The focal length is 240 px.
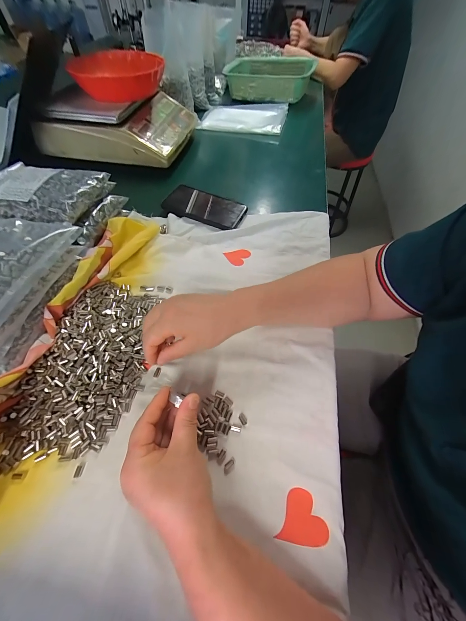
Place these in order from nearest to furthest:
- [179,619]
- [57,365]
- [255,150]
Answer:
[179,619], [57,365], [255,150]

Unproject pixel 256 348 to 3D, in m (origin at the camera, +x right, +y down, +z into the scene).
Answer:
(0.031, 0.051, 0.327)

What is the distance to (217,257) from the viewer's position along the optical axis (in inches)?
16.87

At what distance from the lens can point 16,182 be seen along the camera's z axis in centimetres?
36.4

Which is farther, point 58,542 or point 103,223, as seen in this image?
point 103,223

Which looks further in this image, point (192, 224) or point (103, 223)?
point (192, 224)

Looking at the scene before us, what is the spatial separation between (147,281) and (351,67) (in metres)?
1.105

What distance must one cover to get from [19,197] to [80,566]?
44.0cm

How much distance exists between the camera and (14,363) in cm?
29.0

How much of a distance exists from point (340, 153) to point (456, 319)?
1126mm

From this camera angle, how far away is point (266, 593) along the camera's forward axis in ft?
0.545

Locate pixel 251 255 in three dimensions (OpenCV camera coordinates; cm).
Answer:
(3.3, -9.4, 42.3)

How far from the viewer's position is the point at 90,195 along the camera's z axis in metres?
0.389

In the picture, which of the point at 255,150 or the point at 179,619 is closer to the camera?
the point at 179,619

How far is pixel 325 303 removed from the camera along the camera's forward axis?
0.301 metres

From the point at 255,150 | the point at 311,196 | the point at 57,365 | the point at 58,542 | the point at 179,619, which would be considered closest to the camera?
the point at 179,619

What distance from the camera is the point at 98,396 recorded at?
282mm

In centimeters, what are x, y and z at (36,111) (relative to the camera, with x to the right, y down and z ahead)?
(-42.3, -43.0, 52.8)

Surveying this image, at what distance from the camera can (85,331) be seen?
12.81 inches

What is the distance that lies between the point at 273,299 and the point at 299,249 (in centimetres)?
18.2

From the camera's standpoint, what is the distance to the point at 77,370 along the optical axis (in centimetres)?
29.0

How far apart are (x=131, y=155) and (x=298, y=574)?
73.2cm

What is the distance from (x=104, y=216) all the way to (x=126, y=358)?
0.851ft
